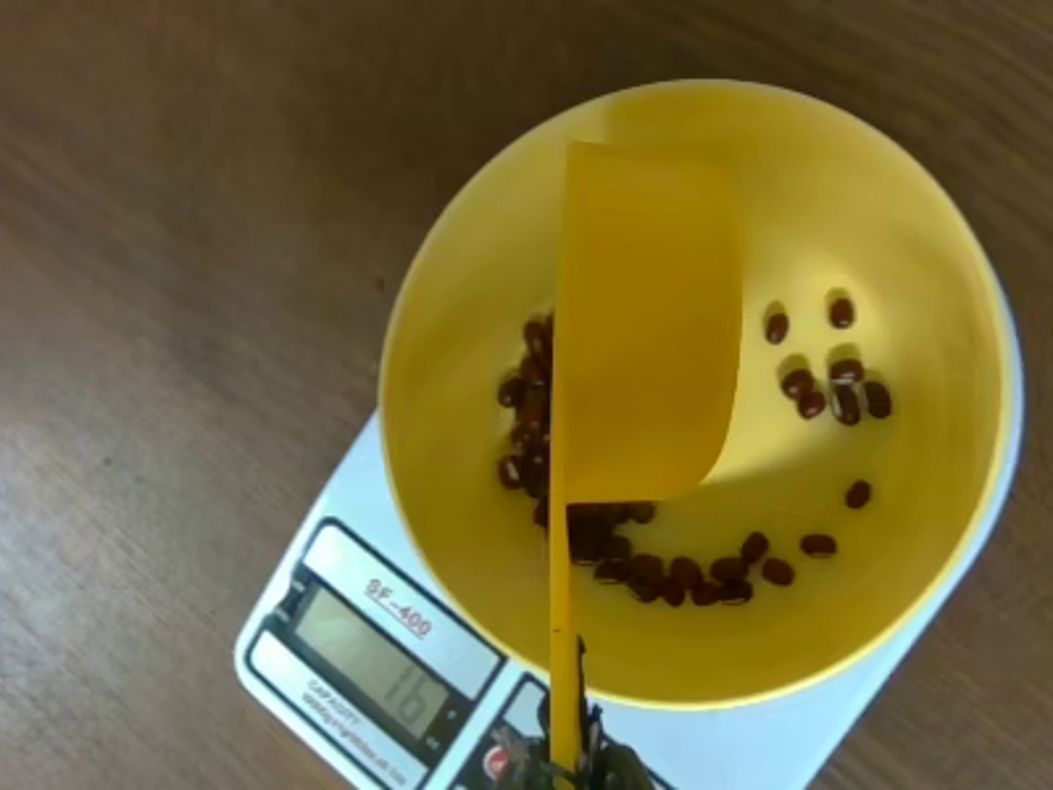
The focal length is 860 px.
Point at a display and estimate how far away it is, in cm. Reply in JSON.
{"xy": [335, 630], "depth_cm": 24.6}
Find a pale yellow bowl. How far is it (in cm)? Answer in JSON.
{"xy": [854, 233], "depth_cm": 18.0}
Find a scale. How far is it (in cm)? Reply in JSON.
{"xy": [369, 670], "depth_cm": 24.3}
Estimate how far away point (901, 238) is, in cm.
16.7
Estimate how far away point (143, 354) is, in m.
0.291
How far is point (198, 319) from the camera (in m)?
0.287
